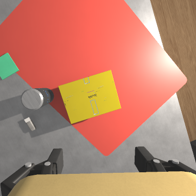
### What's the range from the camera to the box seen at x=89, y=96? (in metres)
About 0.376 m

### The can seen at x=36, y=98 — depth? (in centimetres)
About 29.6 cm

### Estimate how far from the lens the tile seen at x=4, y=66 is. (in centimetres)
About 39.7 cm

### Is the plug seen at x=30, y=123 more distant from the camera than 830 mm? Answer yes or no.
No

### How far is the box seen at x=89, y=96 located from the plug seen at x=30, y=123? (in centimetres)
About 22.5 cm

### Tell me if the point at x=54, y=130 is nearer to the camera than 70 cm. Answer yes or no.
Yes

